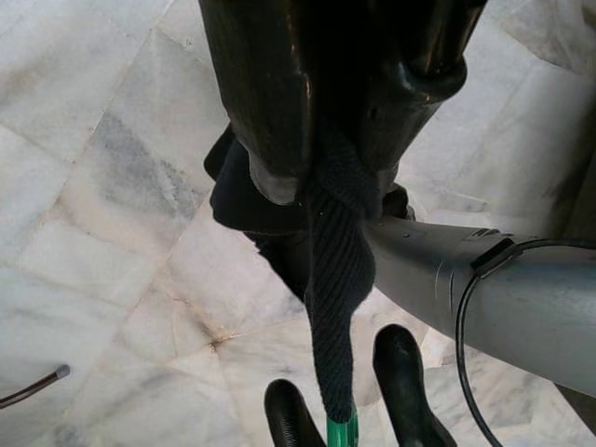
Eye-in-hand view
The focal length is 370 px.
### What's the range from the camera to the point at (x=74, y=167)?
Approximately 0.739 metres.

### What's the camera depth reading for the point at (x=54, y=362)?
Approximately 0.891 metres.

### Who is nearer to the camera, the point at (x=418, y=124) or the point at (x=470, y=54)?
The point at (x=418, y=124).

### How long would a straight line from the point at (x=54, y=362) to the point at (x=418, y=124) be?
Approximately 1.083 metres.

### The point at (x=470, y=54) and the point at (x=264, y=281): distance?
Approximately 0.679 metres.

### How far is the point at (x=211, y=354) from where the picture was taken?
Approximately 0.956 metres.

